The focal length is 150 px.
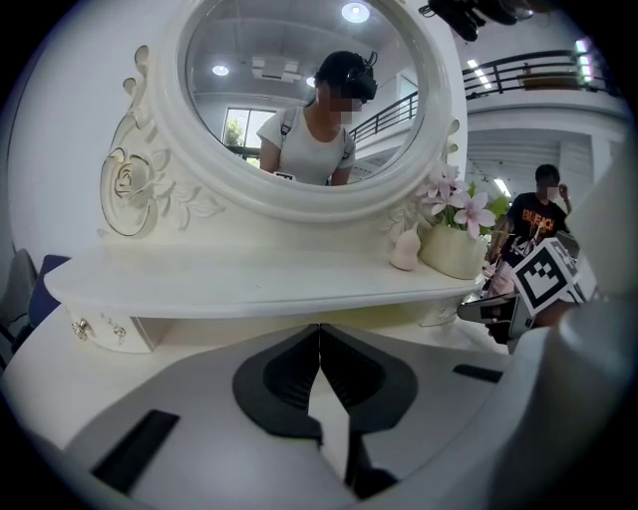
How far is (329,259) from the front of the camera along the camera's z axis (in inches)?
8.01

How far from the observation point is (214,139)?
5.18 inches

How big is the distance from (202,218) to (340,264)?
0.628ft

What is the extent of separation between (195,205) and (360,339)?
0.745ft

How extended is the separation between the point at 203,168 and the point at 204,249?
10.2 centimetres

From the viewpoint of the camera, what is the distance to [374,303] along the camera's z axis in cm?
13.5

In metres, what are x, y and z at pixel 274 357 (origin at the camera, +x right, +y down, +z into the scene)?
(-0.021, 0.052, 0.063)

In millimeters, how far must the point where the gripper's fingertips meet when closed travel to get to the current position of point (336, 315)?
123

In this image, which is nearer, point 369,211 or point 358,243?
point 369,211

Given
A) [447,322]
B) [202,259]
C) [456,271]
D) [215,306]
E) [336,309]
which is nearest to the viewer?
[215,306]

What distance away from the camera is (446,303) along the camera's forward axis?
0.195m

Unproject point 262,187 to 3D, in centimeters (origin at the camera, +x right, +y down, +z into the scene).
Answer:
(-6.4, -7.5, 16.3)

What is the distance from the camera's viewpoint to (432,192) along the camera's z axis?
200 mm

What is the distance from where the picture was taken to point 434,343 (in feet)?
0.595

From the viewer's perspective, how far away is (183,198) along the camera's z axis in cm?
14.9

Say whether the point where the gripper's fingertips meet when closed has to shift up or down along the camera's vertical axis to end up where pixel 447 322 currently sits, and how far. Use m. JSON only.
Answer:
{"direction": "down", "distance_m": 0.080}

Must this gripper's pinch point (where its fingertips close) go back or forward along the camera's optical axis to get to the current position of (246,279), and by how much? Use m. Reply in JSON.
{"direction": "forward", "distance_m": 0.021}

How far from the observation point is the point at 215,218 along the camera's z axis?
17.3 cm

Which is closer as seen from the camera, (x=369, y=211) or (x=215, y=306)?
(x=215, y=306)

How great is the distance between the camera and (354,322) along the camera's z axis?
0.213 meters

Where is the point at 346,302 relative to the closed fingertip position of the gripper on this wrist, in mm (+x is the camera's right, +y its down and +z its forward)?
(17, -9, 17)

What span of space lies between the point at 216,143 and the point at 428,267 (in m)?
0.357

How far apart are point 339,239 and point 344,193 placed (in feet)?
0.231

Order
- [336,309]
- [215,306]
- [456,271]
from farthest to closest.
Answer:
1. [456,271]
2. [336,309]
3. [215,306]

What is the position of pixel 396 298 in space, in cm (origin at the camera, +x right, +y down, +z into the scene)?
(8.1, 4.8, 14.1)

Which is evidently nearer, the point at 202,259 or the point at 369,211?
the point at 202,259

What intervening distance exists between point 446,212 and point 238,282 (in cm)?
32.6
